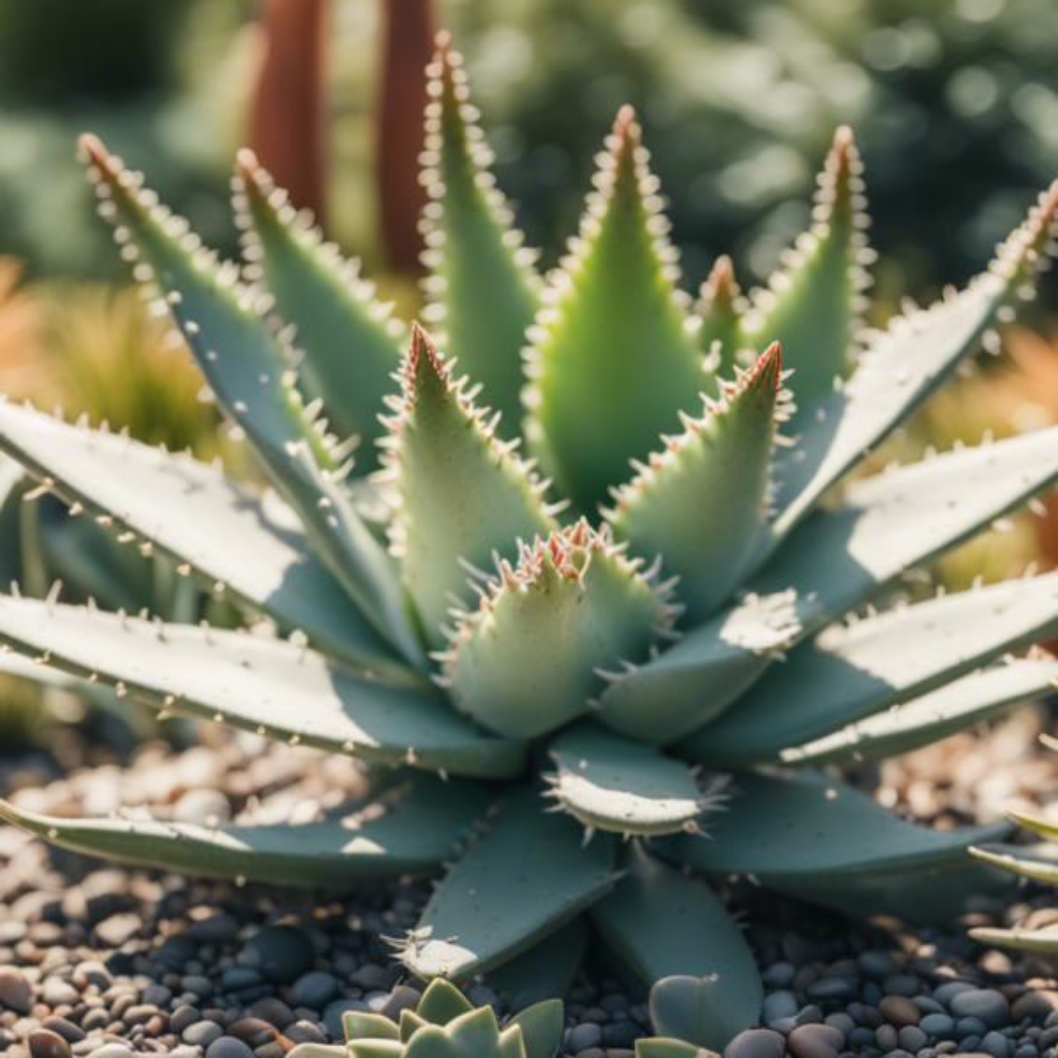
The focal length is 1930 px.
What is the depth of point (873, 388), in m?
0.871
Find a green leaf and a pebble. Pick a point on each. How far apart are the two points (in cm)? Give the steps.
Green leaf: pixel (256, 390), depth ≈ 84.7 cm
Pebble: pixel (983, 1007), depth ≈ 78.6 cm
Gap across the image ≈ 39.7 cm
Depth gap = 84.7 - 78.6 = 6.1 cm
Distance = sqrt(gap across the image^2 + depth gap^2) = sqrt(39.7^2 + 6.1^2) = 40.2 cm
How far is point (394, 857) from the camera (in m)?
0.801
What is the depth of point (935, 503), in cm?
84.8
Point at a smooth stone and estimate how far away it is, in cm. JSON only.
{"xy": [281, 953], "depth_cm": 82.9}
